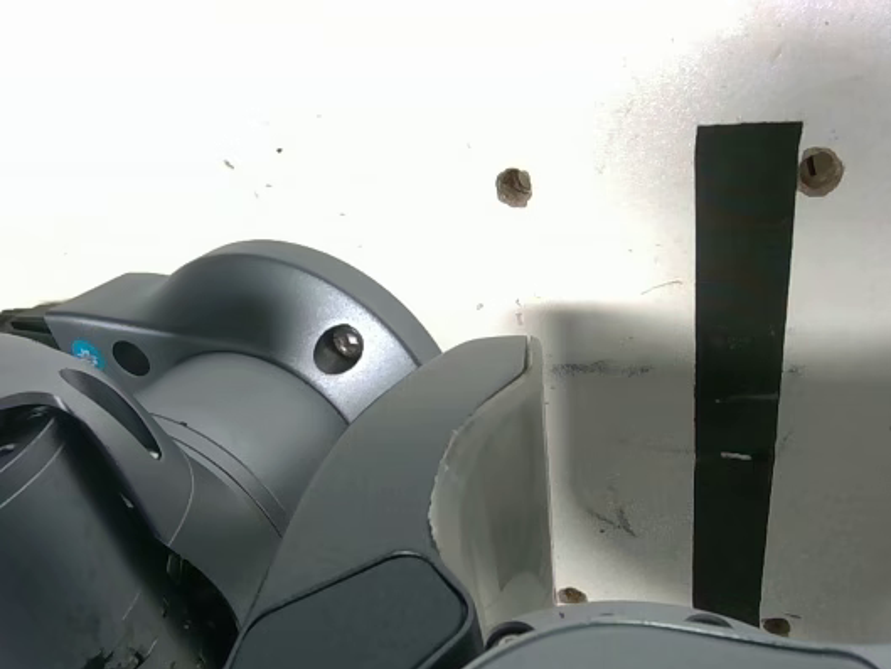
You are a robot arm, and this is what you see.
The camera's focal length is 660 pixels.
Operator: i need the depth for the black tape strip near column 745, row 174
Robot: About 13.3cm.
